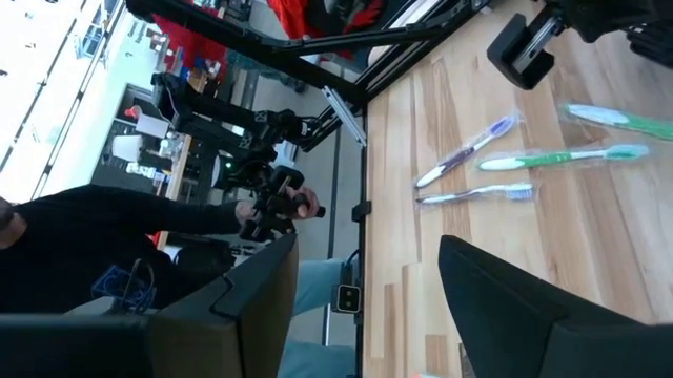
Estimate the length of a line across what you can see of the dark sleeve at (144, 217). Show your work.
Actual span ≈ 8.5 cm
Edge pixels: (143, 232), (147, 194)
Span in the image = √((147 - 143)² + (232 - 194)²) = 38 px
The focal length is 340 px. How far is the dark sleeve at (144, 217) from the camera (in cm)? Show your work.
Distance from the camera = focal length × actual span / span in the image = 340 × 8.5 / 38 = 76.1 cm
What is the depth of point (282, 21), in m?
1.467
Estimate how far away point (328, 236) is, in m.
2.462
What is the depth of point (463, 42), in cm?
55.1
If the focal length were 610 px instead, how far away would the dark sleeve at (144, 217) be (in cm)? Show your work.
Distance from the camera = focal length × actual span / span in the image = 610 × 8.5 / 38 = 136.4 cm
